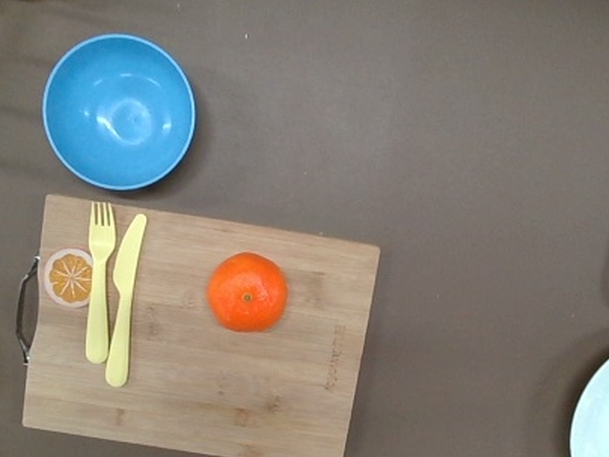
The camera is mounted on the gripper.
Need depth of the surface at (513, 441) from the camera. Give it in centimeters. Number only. 60.7
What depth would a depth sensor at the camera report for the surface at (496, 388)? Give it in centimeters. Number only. 60.4
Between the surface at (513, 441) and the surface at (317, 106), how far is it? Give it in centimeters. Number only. 40.3
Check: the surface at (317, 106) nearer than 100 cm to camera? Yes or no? Yes
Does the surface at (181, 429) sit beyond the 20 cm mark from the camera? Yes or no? Yes
